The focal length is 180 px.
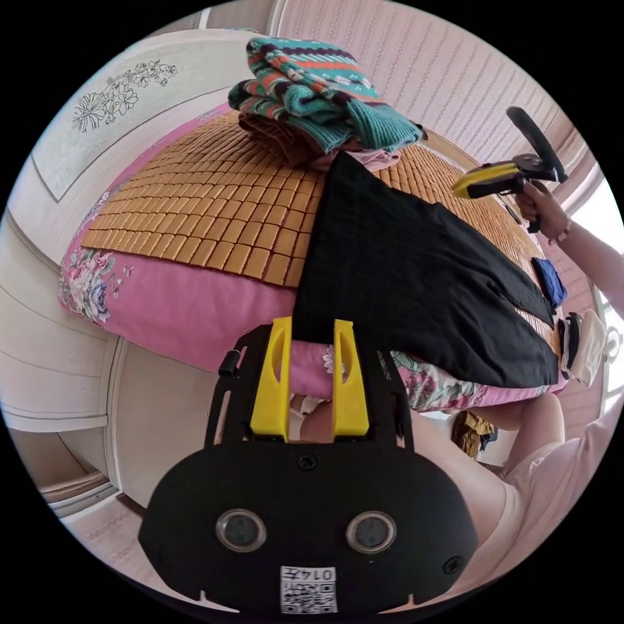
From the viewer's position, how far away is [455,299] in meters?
0.258

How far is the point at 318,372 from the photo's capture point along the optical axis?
0.221 m

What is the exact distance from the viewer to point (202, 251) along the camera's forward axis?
228 millimetres

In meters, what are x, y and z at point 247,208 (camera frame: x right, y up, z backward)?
(-0.112, 0.184, -0.263)

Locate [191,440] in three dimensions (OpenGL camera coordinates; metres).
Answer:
(-0.572, -0.566, -0.617)

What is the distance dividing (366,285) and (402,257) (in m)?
0.092

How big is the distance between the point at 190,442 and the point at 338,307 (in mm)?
936

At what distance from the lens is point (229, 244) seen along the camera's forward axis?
23.6cm

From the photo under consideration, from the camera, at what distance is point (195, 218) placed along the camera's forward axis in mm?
244

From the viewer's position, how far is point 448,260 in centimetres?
27.9

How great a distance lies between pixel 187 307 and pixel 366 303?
0.238 metres

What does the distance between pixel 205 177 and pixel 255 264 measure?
279 millimetres

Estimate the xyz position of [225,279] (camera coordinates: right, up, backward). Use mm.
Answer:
(-119, 52, -224)

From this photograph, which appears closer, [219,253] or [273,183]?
[219,253]

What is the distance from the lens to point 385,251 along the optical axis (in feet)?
0.859

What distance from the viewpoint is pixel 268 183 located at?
0.287 m

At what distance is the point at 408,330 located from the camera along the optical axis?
229 mm

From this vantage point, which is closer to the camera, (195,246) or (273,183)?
(195,246)

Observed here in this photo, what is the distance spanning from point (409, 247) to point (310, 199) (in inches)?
7.63

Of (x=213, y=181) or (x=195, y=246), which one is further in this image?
(x=213, y=181)

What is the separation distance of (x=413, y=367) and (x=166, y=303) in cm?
36.1
